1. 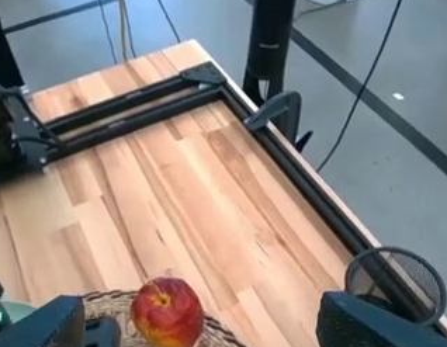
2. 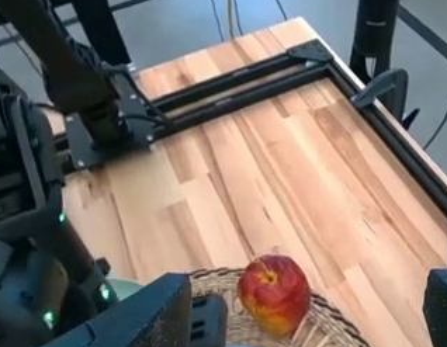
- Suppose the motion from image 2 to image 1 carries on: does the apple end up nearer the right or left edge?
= left
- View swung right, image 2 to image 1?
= yes
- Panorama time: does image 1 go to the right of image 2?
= yes
